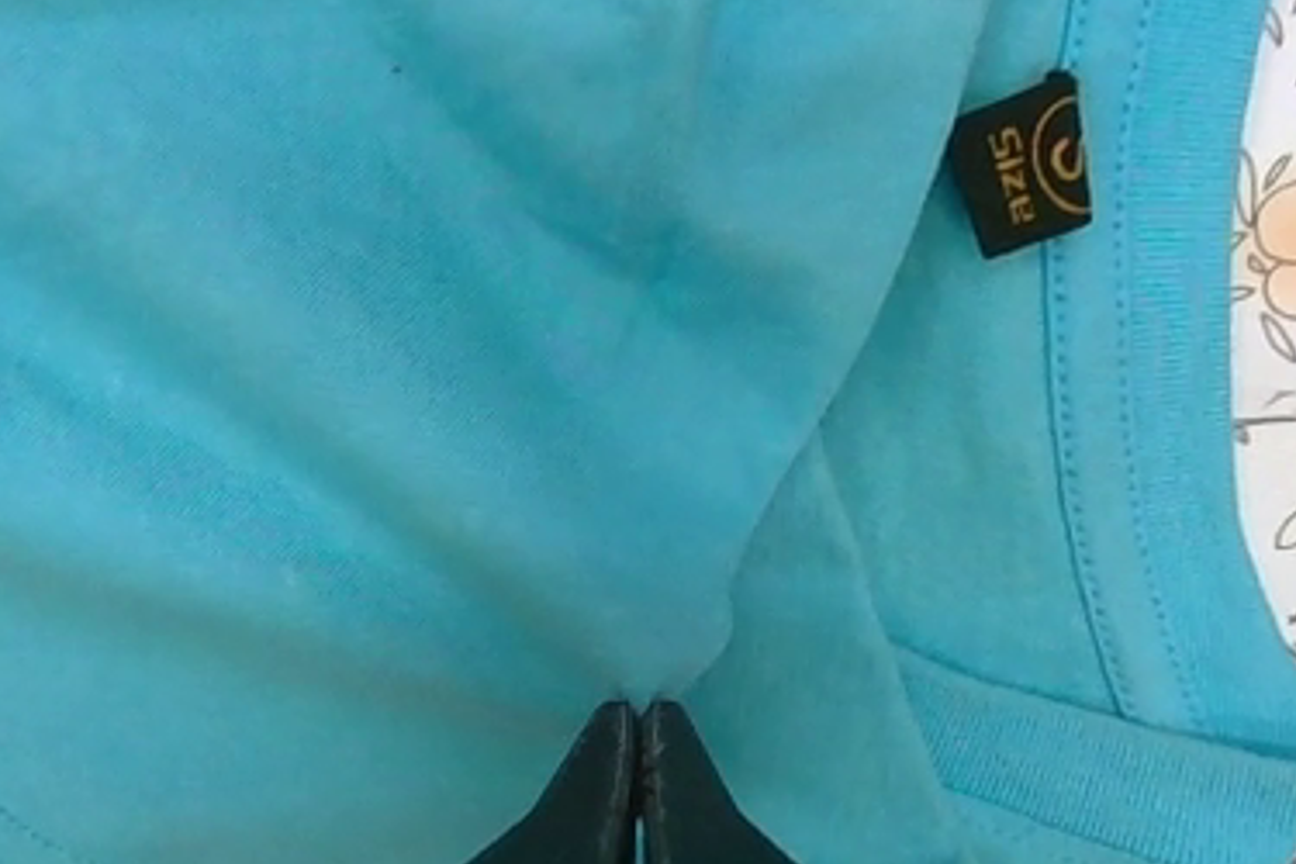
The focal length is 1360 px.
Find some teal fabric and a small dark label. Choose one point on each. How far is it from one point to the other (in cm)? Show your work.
Teal fabric: at (260, 267), depth: about 15.4 cm
Small dark label: at (1014, 150), depth: about 14.8 cm
Difference in the image plane: about 8.5 cm
Depth difference = 15.4 - 14.8 = 0.6 cm
Total distance = sqrt(difference in the image plane^2 + depth difference^2) = sqrt(8.5^2 + 0.6^2) = 8.5 cm
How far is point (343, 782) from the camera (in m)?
0.173
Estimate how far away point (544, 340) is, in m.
0.158
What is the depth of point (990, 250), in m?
0.150
